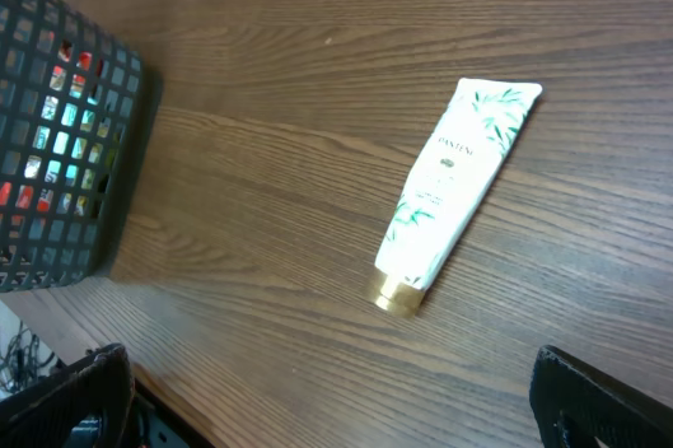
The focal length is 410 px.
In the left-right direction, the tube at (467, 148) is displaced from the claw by 110 mm right.
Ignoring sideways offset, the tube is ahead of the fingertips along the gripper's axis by 256 mm.
